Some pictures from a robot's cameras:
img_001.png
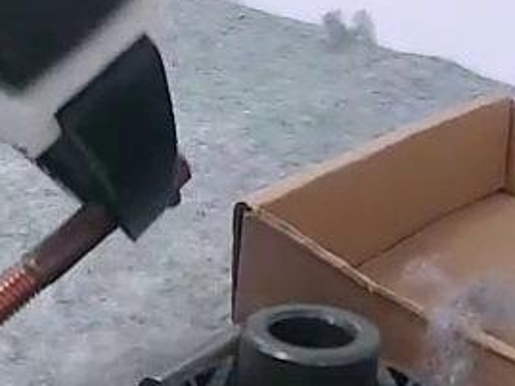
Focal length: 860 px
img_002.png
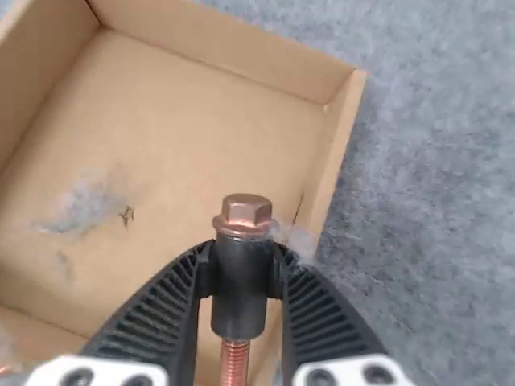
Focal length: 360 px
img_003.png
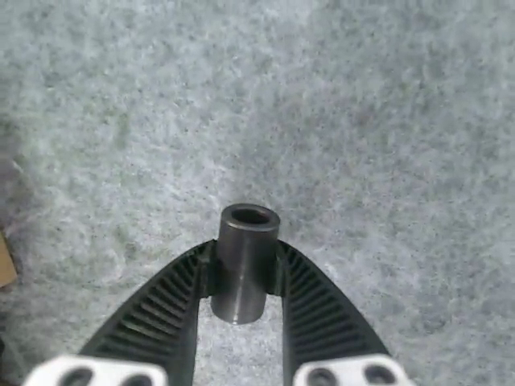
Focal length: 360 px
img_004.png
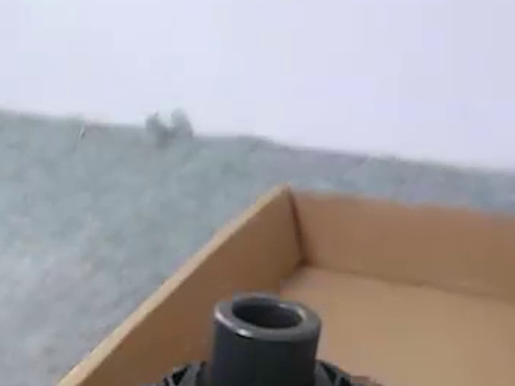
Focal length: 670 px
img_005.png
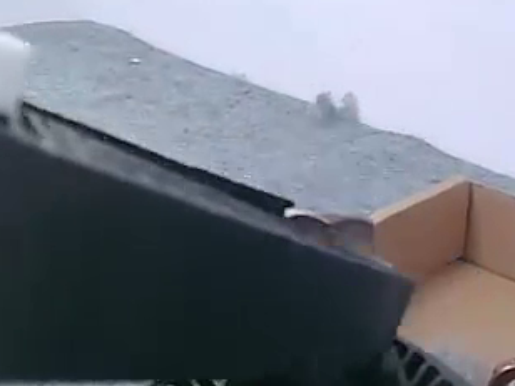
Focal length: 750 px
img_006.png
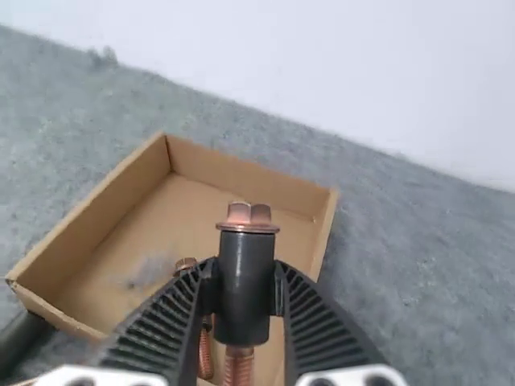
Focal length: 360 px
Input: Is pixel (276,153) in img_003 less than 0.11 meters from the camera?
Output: Nope.
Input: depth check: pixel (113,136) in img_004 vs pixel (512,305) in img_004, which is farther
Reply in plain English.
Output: Looks like pixel (113,136) in img_004.
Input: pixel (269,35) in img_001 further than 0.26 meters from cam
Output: Yep.
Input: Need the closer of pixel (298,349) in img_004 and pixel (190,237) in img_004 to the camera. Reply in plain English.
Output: Pixel (298,349) in img_004 is closer to the camera.
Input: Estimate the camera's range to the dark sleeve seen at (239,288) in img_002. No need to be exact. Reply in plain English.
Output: It's about 0.12 meters away.
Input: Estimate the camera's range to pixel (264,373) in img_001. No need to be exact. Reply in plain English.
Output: Approximately 0.10 meters.
